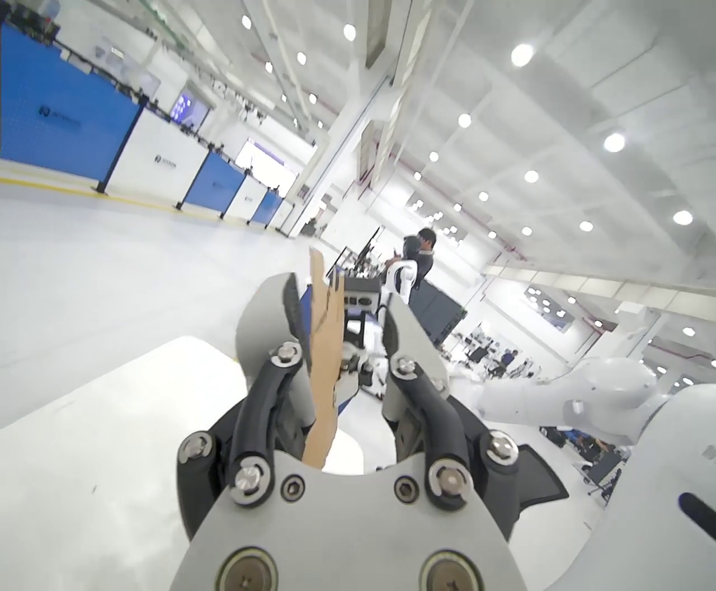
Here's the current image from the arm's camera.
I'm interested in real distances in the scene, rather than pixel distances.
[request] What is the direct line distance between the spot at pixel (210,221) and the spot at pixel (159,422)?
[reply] roughly 4.91 m
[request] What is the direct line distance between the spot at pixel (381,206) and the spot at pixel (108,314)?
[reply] roughly 6.95 m
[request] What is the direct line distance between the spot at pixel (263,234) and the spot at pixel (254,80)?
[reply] roughly 3.57 m
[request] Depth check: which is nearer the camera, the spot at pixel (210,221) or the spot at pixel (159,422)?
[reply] the spot at pixel (159,422)
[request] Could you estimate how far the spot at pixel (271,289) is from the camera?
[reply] roughly 0.11 m
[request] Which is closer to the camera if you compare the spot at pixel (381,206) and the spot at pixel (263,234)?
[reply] the spot at pixel (263,234)
